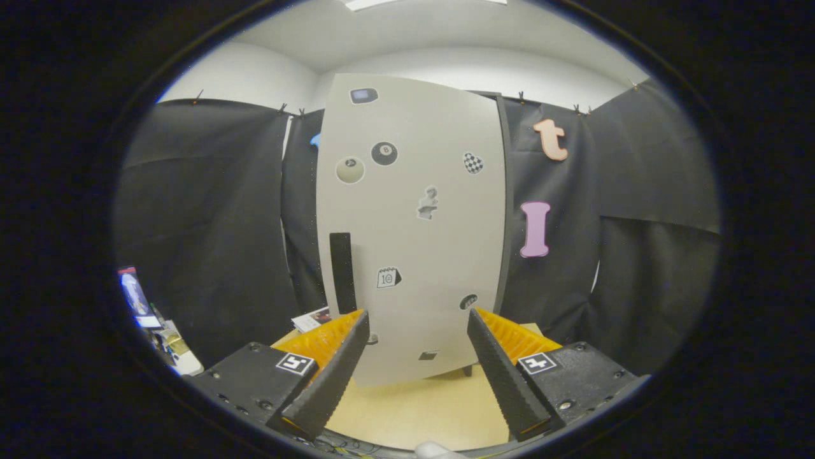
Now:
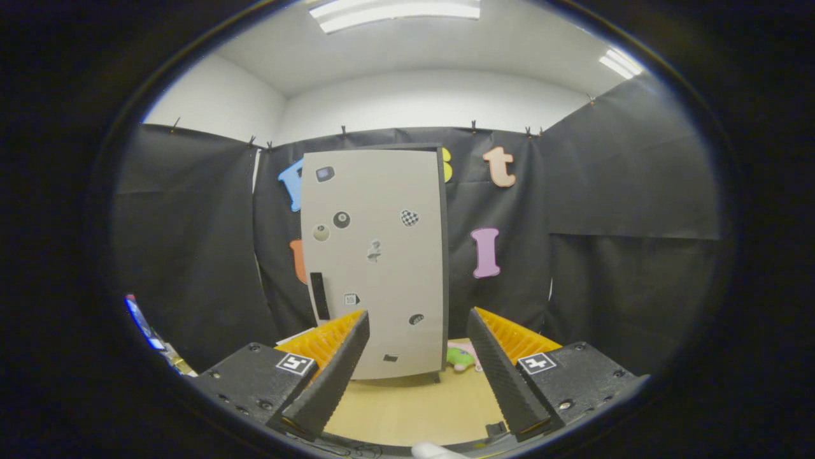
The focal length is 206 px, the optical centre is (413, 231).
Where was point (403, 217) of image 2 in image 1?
[466, 160]
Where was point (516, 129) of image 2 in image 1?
[564, 105]
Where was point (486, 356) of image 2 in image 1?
on the gripper
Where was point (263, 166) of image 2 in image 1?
[295, 132]
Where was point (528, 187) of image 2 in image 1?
[580, 164]
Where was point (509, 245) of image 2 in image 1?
[559, 225]
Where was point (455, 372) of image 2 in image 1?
hidden
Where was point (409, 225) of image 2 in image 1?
[473, 172]
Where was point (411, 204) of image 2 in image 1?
[474, 147]
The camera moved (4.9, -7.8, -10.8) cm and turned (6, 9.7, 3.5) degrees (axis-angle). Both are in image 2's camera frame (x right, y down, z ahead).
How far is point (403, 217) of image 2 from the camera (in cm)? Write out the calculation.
In image 1: (466, 160)
Lens distortion: too large to triangulate
Depth by eye ~ 50.9 cm
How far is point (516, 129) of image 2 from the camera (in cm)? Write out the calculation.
In image 1: (564, 105)
Lens distortion: too large to triangulate
Depth by eye ~ 108.3 cm
